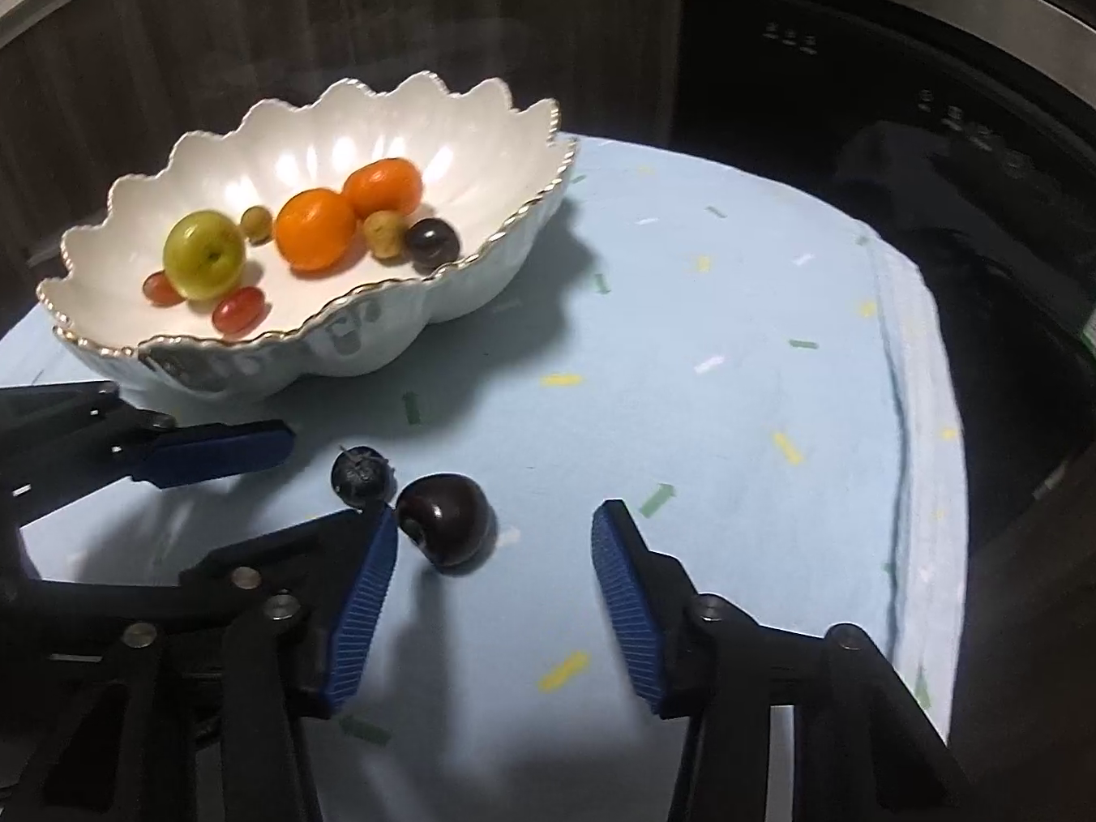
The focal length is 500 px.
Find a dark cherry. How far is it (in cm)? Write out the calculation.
Position in the image: (443, 511)
Opposite edges: (416, 480), (478, 550)
Size in the image = sqrt((478 - 416)**2 + (550 - 480)**2) = 94 px
Physical size ~ 2.7 cm
Distance from the camera = focal length * physical size / size in the image = 500 * 2.7 / 94 = 14.4 cm
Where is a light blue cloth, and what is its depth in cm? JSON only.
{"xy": [704, 343], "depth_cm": 20.3}
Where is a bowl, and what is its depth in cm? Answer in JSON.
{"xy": [493, 164], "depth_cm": 26.7}
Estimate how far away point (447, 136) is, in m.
0.294
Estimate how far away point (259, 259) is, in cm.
26.5
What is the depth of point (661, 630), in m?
0.070
